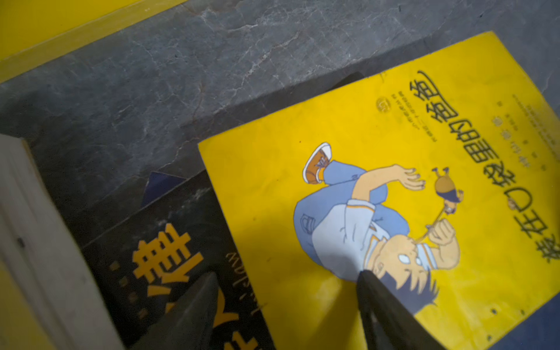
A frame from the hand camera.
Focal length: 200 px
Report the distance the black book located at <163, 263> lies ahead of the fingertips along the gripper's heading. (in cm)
0.7cm

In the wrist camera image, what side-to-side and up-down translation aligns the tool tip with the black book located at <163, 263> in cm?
5.8cm to the left, then 0.7cm up

